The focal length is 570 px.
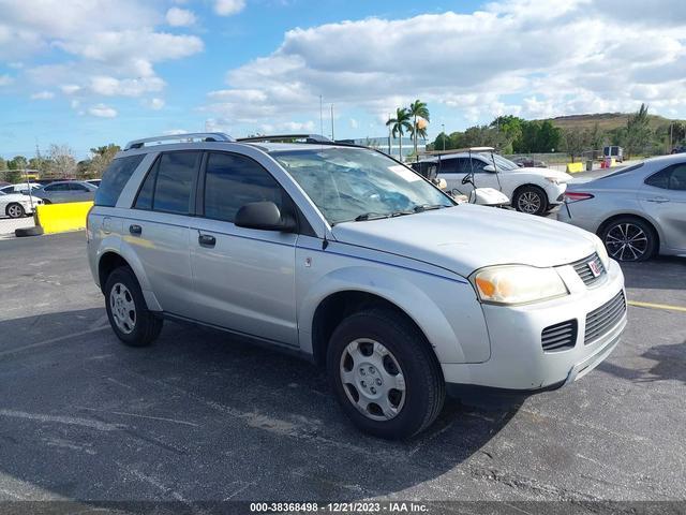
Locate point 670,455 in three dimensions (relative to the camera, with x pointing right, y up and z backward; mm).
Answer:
(1793, -1083, -3123)

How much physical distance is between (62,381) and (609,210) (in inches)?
277

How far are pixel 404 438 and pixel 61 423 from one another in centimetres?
230

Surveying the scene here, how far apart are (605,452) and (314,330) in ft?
5.95

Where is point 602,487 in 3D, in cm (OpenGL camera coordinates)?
(130, -115, -286)

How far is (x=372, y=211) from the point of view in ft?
12.8

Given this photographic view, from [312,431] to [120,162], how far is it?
134 inches

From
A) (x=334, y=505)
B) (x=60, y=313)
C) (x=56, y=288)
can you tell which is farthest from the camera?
(x=56, y=288)

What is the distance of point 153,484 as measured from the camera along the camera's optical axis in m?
3.04

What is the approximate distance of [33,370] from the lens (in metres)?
4.84

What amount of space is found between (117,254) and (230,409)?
7.07 feet

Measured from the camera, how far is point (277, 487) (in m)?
2.97

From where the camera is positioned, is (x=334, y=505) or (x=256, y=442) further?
(x=256, y=442)

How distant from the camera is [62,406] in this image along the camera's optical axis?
4090 millimetres

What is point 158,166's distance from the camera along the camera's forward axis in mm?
4984

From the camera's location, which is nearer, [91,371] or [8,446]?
[8,446]

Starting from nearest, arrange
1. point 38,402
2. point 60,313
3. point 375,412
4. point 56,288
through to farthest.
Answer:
point 375,412
point 38,402
point 60,313
point 56,288

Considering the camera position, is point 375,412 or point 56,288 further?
point 56,288

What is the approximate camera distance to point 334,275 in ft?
11.2

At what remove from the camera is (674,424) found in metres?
3.46

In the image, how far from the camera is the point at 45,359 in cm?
512

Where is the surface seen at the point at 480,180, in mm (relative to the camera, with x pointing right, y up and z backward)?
(3298, 1835, -13656)

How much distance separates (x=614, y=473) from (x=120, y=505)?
2543mm
